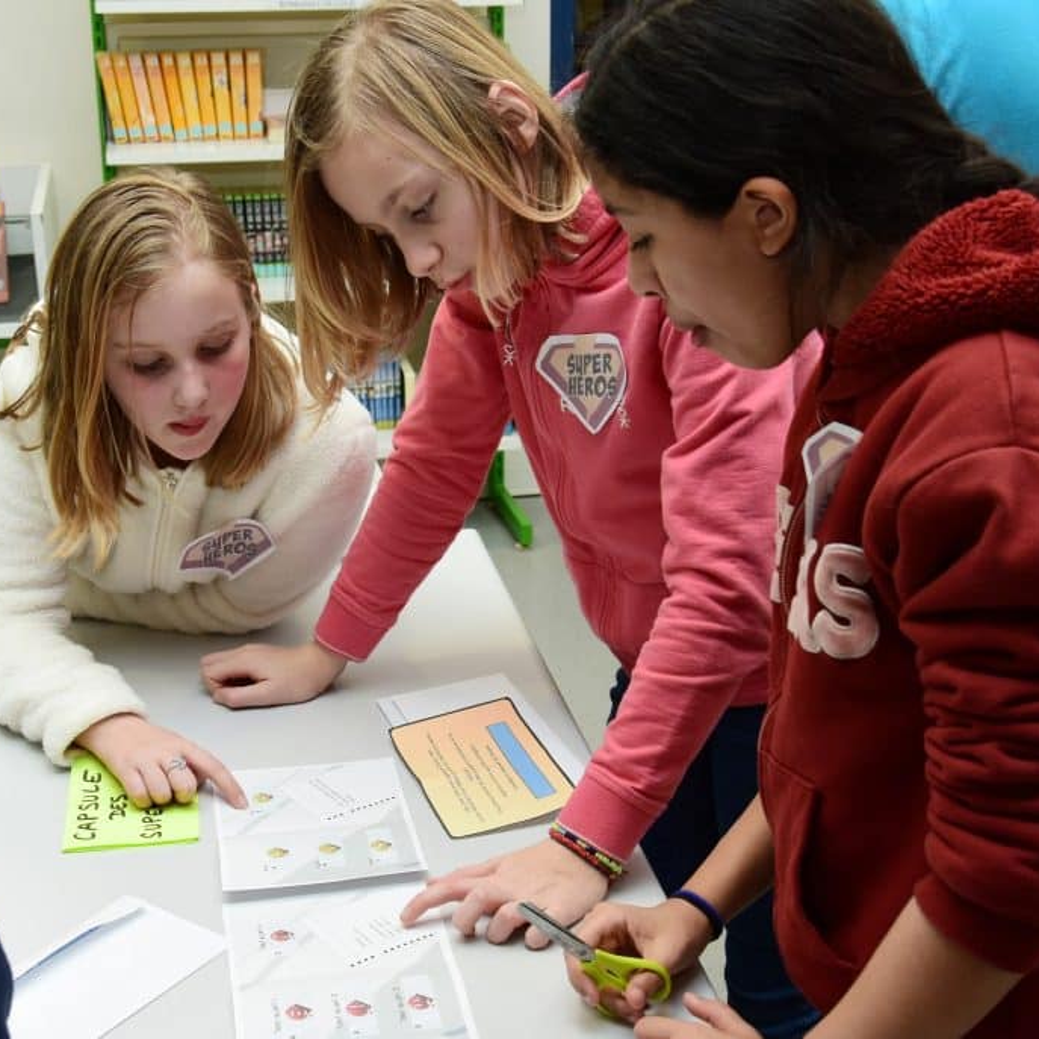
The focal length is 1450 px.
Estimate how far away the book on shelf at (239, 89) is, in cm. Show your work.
Opposite edges: (235, 49), (242, 138)
Actual span ≈ 19.8 cm
Apparent span = √((242 − 235)² + (138 − 49)²) = 89 px
Depth = focal length × actual span ÷ apparent span = 1450 × 19.8 ÷ 89 = 322.6 cm
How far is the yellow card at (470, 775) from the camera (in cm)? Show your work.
Opposite edges: (389, 732), (572, 786)
Actual span ≈ 17.3 cm
Apparent span = √((572 − 389)² + (786 − 732)²) = 191 px
Depth = focal length × actual span ÷ apparent span = 1450 × 17.3 ÷ 191 = 131.3 cm
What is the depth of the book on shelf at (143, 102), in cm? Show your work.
Opposite edges: (133, 53), (152, 141)
Actual span ≈ 19.6 cm
Apparent span = √((152 − 133)² + (141 − 53)²) = 90 px
Depth = focal length × actual span ÷ apparent span = 1450 × 19.6 ÷ 90 = 315.8 cm
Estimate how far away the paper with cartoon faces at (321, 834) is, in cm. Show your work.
Opposite edges: (217, 833), (410, 815)
Actual span ≈ 16.3 cm
Apparent span = √((410 − 217)² + (833 − 815)²) = 194 px
Depth = focal length × actual span ÷ apparent span = 1450 × 16.3 ÷ 194 = 121.8 cm
